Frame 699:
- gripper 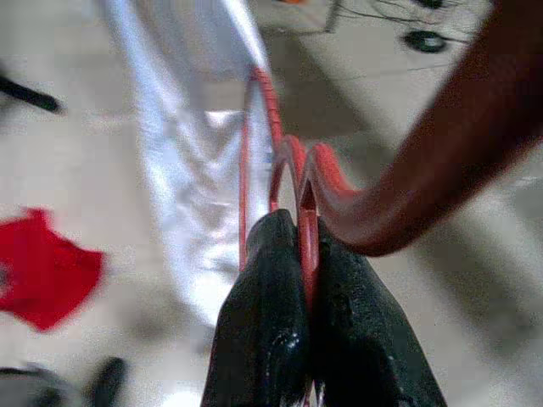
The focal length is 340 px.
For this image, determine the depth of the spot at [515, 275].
90.2 centimetres.

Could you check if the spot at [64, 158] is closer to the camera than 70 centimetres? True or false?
False.

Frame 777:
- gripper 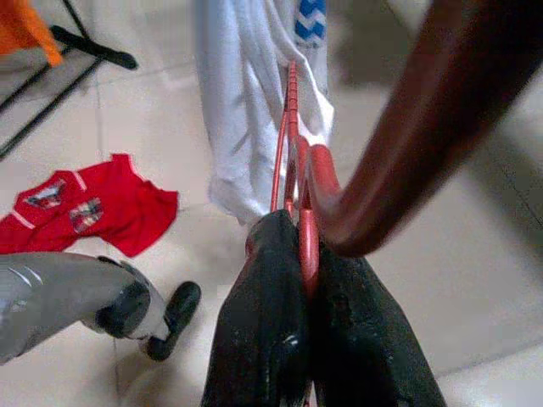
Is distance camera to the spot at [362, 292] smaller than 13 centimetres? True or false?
True.

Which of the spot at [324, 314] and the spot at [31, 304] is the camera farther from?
The spot at [31, 304].

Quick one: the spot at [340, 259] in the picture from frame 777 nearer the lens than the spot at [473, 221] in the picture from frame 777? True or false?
True.

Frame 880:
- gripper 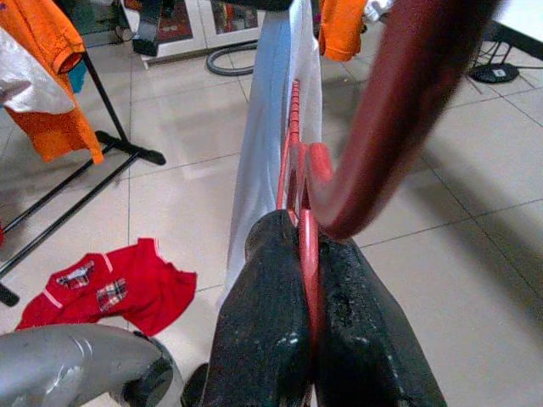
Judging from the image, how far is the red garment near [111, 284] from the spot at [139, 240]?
15.5 centimetres.

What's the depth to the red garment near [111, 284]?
99.0 centimetres.

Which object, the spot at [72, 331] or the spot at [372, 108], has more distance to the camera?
The spot at [72, 331].

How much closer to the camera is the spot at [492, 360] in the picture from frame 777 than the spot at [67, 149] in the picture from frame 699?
24.3 centimetres.

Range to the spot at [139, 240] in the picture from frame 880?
108.1 centimetres.

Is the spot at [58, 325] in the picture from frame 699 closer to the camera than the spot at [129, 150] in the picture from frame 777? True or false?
True.

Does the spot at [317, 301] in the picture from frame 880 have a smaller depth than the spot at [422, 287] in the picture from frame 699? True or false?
True.

